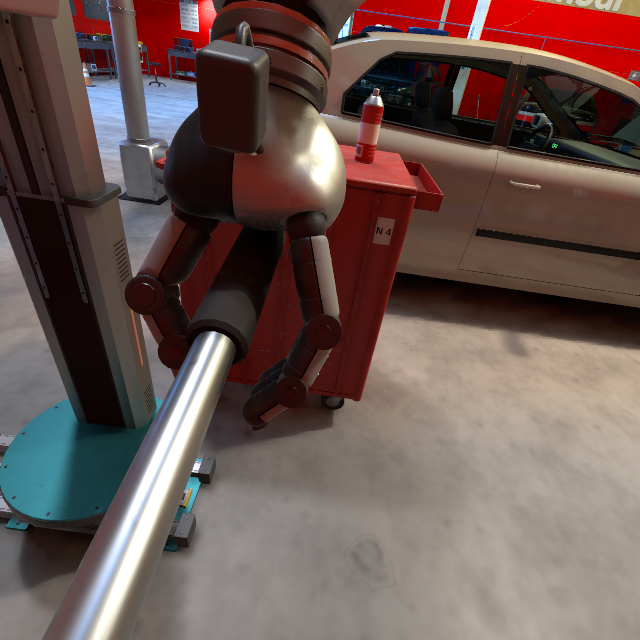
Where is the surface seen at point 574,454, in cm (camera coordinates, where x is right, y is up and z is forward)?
(106.9, -56.5, 155.8)

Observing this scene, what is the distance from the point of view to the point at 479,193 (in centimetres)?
196.8

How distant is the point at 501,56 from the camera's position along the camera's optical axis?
70.53 inches

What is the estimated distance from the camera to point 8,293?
6.447ft

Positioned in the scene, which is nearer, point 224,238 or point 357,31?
point 224,238

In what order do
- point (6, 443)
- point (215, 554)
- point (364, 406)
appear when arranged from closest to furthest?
point (215, 554) < point (6, 443) < point (364, 406)

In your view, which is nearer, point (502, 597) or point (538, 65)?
point (502, 597)

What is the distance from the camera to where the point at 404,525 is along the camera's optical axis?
1224 mm

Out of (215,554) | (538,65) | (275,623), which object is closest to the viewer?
(275,623)

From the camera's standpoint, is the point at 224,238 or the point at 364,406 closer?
the point at 224,238

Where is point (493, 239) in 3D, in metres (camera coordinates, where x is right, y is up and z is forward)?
(0.979, 0.454, 2.094)

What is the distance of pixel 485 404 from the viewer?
1735 millimetres

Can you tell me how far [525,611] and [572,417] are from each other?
974mm

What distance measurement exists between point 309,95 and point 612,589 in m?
1.62

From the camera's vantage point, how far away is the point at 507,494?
4.479 feet

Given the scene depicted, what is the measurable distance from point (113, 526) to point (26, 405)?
172.0 centimetres

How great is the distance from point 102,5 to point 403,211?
1460.4cm

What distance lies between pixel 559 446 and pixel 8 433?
2.15 metres

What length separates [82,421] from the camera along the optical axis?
3.606 ft

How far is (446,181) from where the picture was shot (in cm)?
194.9

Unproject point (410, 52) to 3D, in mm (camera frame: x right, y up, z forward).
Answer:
(435, 1287, 1784)

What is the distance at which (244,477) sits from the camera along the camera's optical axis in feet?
4.23

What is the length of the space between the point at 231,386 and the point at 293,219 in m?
1.54
